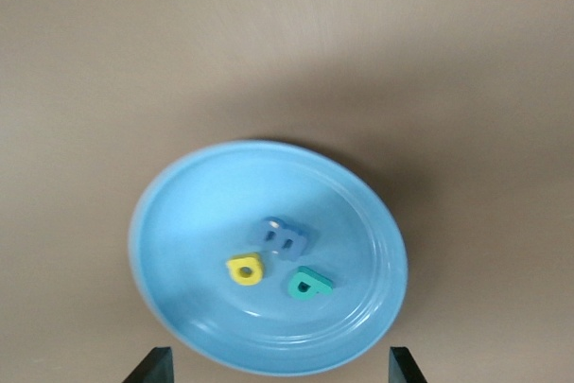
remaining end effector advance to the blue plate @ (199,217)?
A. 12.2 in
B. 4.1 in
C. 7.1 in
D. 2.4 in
B
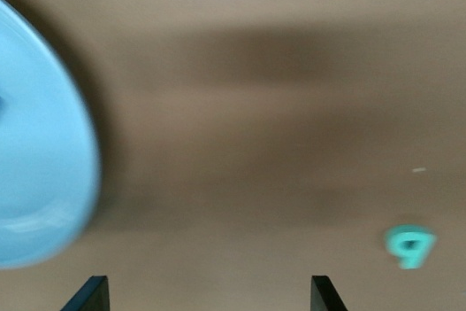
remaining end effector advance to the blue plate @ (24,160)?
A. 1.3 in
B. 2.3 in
B
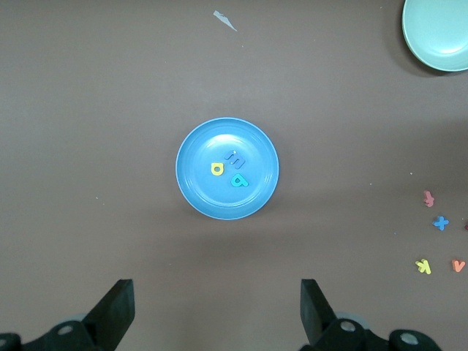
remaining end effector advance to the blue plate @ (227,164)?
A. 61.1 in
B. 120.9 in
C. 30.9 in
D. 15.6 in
D
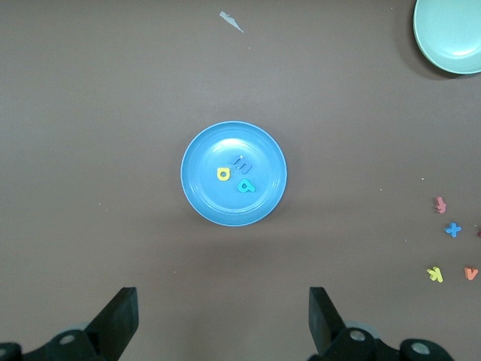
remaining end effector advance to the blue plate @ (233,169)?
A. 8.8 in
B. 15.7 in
B
